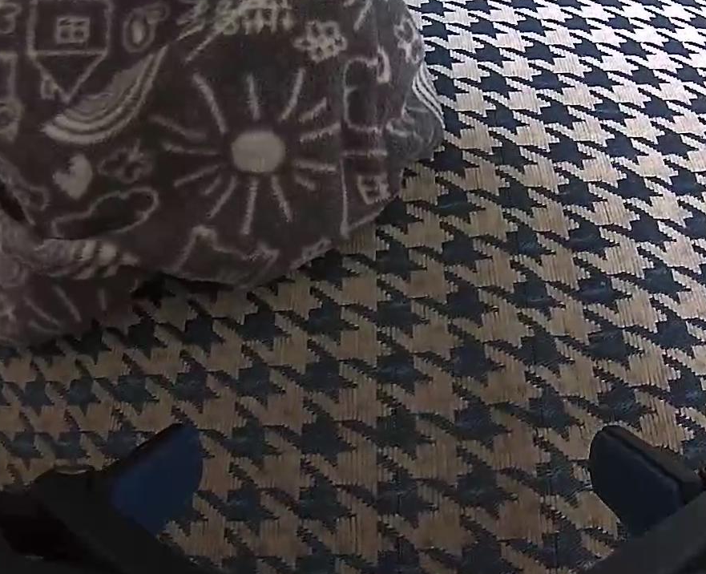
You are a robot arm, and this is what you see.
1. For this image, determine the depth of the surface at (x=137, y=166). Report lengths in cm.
It's roughly 18.1 centimeters from the lens.
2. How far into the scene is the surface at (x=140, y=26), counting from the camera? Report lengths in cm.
Looks like 17.4 centimeters.
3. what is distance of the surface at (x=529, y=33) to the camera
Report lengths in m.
About 0.270 meters from the camera.
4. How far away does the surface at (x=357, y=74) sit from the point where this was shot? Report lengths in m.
The camera is 0.192 meters from the surface at (x=357, y=74).
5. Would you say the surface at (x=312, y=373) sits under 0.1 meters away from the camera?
No.
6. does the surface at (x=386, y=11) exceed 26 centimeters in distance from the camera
No.
